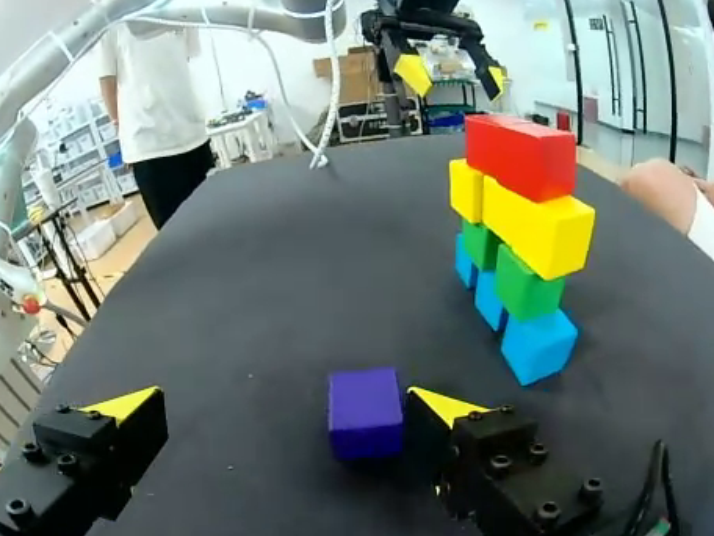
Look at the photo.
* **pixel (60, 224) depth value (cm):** 99.1
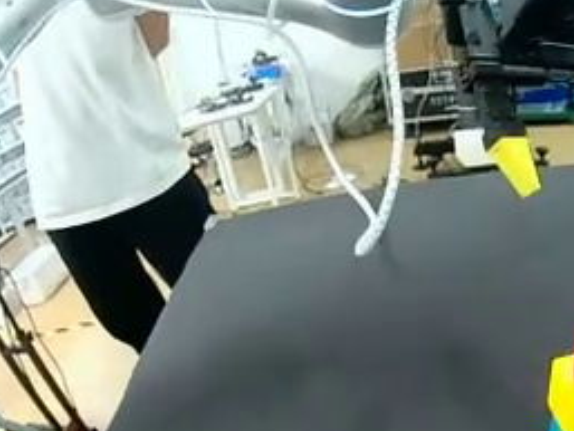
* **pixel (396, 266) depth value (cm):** 46.8
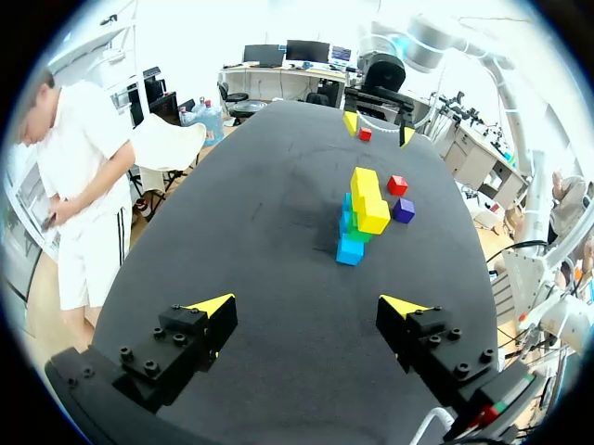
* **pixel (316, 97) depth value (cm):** 190.6
